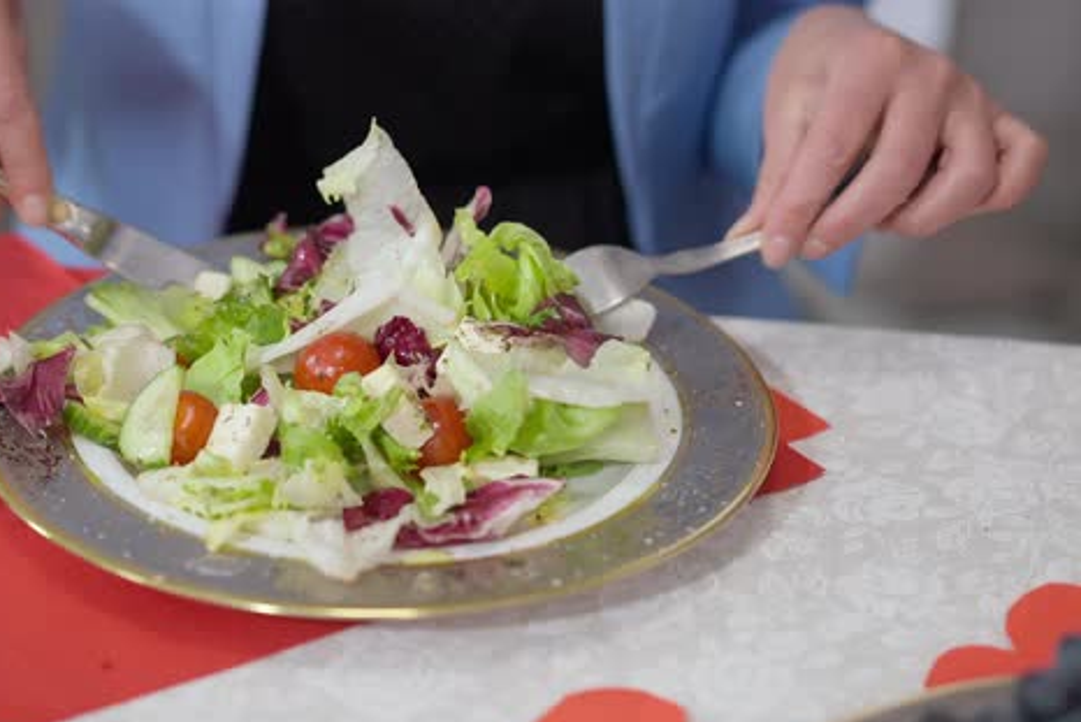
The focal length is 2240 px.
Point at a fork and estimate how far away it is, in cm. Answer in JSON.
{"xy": [643, 270], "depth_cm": 84.3}
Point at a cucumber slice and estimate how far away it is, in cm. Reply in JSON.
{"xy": [151, 421], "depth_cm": 74.2}
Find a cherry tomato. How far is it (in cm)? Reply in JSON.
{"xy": [335, 361], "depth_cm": 75.3}
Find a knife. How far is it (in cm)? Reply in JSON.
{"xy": [77, 224], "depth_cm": 81.6}
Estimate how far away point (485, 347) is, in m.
0.757
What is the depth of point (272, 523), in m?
0.697
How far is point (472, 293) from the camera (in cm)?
80.7
